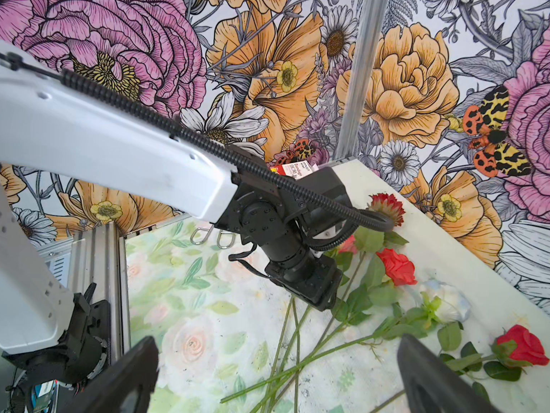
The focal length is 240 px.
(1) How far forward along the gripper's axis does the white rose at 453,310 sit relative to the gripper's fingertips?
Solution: Roughly 23.0 centimeters.
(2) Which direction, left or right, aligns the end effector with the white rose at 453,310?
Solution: Right.
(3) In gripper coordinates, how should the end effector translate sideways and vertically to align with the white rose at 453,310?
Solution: Right by 29.5 centimeters, down by 23.6 centimeters.
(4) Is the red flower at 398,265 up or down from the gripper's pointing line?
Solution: Down.
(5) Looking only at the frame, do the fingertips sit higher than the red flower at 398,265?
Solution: No.
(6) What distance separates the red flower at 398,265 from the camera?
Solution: Roughly 45.9 centimeters.
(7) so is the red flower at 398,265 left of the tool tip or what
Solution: No.
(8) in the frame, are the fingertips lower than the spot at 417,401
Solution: No.
